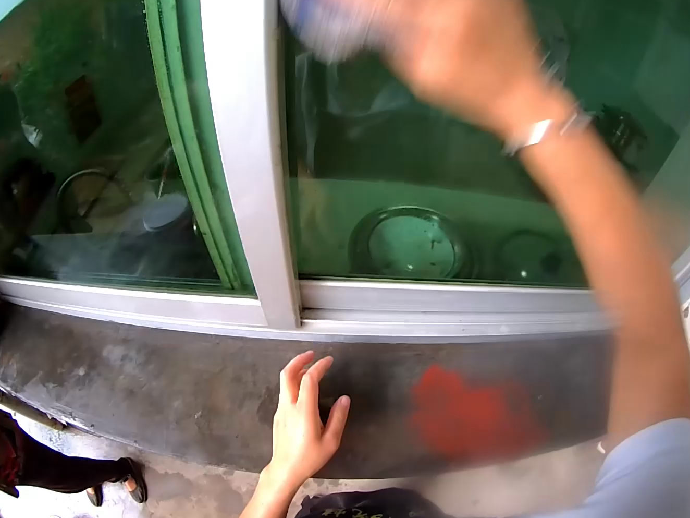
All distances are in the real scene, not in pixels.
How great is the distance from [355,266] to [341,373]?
357 mm

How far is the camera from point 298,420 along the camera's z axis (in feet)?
1.015

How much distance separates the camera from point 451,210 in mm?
915

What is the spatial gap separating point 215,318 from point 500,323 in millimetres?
409

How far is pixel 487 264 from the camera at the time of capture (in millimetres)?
720

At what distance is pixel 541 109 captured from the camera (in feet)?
0.503

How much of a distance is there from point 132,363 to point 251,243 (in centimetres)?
32.1

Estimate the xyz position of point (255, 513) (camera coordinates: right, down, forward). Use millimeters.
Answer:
(-106, 280, 265)

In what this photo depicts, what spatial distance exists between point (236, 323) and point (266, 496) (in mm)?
223

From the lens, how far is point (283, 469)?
0.935ft

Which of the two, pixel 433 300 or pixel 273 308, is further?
pixel 433 300

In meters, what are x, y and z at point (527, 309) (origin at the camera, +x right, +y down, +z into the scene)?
(0.276, 0.074, 0.428)

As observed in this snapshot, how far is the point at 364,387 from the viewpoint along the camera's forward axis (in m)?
0.410

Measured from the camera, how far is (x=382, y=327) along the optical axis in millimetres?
433

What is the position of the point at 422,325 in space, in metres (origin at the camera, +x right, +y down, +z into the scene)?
(0.107, 0.092, 0.432)

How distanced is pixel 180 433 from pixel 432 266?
0.637 meters

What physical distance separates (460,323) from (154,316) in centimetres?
45.1

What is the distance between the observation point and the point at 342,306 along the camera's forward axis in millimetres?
433

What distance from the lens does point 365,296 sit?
43.1cm
